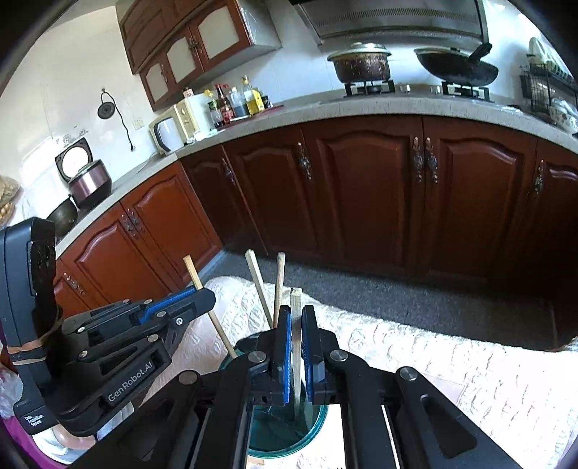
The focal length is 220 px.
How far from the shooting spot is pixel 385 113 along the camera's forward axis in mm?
482

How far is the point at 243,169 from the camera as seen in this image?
91.1 centimetres

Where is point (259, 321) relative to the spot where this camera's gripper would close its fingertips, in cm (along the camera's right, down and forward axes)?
(-5.0, 6.5, 20.8)

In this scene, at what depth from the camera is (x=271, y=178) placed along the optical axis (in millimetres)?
878

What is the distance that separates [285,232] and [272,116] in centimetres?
55.8

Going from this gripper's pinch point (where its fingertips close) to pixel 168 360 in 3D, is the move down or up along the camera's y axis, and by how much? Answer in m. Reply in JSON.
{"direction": "down", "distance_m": 0.018}

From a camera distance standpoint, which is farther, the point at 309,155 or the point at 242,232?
the point at 242,232

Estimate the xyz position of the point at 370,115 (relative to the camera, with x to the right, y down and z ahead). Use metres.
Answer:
(0.230, -0.411, 0.526)

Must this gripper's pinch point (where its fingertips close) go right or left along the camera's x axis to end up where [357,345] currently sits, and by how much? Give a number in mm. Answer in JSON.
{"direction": "right", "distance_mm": 84}

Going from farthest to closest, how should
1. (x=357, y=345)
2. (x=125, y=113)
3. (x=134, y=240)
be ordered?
(x=125, y=113)
(x=134, y=240)
(x=357, y=345)

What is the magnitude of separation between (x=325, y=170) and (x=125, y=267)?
1.04m

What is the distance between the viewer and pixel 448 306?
77.6 centimetres

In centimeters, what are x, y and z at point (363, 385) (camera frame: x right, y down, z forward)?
(2.4, 4.2, 6.1)

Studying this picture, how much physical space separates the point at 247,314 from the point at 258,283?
0.19 metres

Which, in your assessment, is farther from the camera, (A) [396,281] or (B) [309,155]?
(A) [396,281]

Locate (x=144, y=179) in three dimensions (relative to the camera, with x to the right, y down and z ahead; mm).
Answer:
(-747, -395, 912)

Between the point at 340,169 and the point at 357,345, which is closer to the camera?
the point at 357,345

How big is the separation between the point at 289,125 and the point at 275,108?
0.47 metres

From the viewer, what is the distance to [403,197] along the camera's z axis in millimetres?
657

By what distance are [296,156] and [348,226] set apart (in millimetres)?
340

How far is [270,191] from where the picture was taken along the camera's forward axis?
932 mm

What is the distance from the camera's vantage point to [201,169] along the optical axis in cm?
102.7

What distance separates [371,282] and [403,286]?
0.16m

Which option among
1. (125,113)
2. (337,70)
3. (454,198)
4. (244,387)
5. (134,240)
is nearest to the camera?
(244,387)

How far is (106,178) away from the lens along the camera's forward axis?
31.29 inches

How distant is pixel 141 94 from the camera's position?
1064mm

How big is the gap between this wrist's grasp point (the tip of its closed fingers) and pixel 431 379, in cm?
21.5
